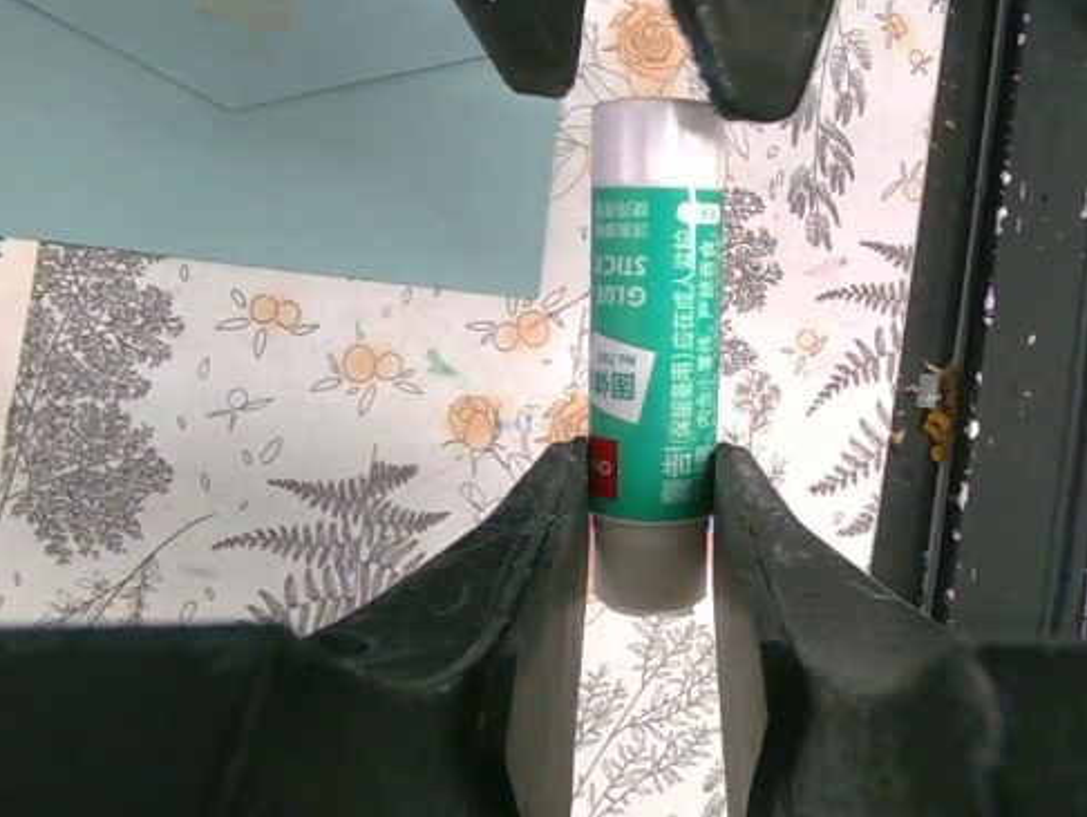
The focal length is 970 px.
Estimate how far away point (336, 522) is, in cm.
32.8
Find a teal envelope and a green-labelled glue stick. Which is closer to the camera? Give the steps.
Teal envelope: at (182, 95), depth ≈ 32.3 cm
Green-labelled glue stick: at (656, 135), depth ≈ 12.9 cm
Compare the depths: 12.9 < 32.3
Closer to the camera: green-labelled glue stick
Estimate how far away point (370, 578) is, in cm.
33.0
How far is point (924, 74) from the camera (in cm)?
37.5
